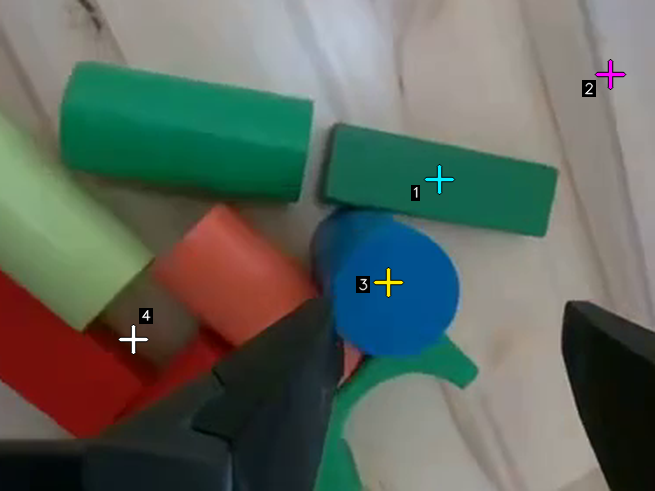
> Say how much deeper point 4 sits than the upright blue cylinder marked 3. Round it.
That's about 0.06 m.
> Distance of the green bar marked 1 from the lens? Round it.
Somewhere near 0.17 m.
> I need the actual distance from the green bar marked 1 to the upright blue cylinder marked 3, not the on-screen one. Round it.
Somewhere around 0.06 m.
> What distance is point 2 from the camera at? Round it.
That's 0.19 m.
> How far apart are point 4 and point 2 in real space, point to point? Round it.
It's about 0.18 m.
